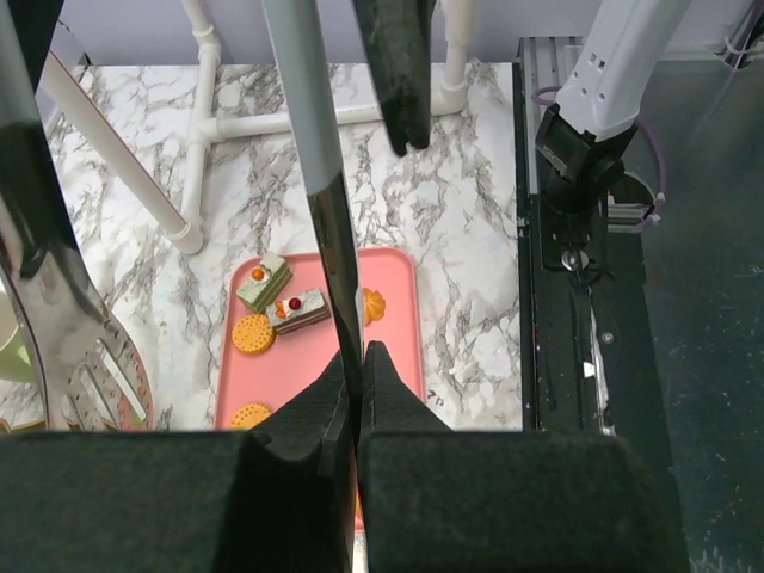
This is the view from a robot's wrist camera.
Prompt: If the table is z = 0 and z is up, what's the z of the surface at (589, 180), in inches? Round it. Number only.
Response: 4

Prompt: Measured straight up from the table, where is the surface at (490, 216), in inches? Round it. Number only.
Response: 0

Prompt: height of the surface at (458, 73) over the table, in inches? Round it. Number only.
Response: 3

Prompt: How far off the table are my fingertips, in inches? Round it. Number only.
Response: 14

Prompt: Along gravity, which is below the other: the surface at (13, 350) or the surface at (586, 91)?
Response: surface at (13, 350)

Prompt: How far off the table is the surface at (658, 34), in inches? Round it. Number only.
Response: 10

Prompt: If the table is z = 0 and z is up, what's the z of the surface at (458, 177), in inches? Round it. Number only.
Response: 0

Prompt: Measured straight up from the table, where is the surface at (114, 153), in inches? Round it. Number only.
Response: 7

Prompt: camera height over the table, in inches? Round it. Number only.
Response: 19

